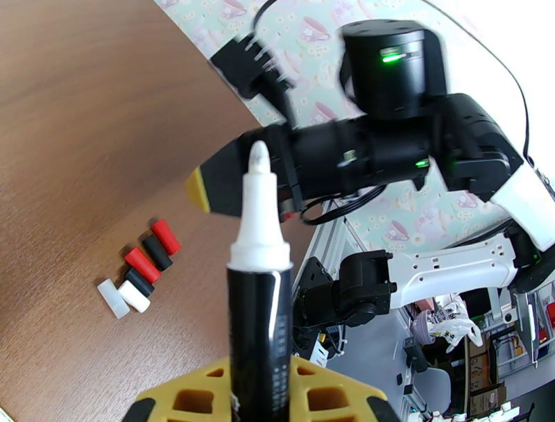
The spot at pixel <420, 102> is at a depth of 155 millimetres.
In this image, the depth of the spot at pixel <395, 157> is roughly 185 millimetres.
Between the pen caps at <142, 266> and the spot at pixel <38, 223>, the one that comes first in depth is the spot at pixel <38, 223>.
